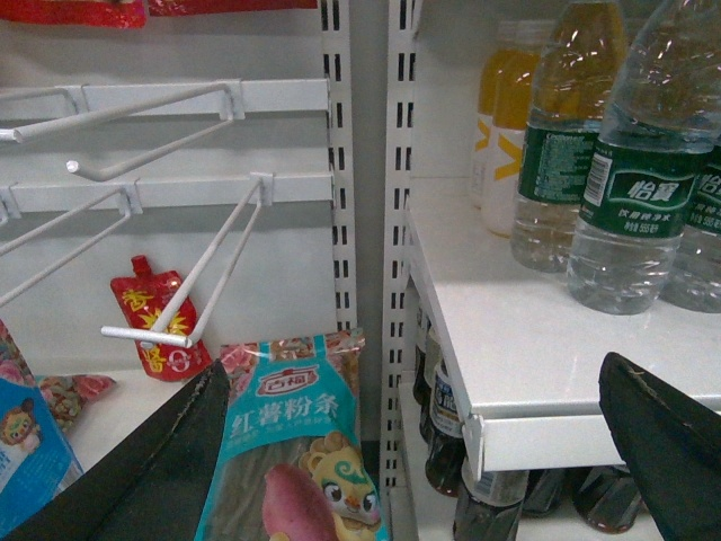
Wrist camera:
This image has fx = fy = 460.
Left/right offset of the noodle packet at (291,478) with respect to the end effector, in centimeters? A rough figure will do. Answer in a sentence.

The horizontal offset in the image from the tool tip to the noodle packet at (291,478) is 8 cm left.

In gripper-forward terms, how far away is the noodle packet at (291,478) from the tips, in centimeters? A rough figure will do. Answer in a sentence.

In the gripper's forward direction, the gap from the tips to the noodle packet at (291,478) measures 20 cm.

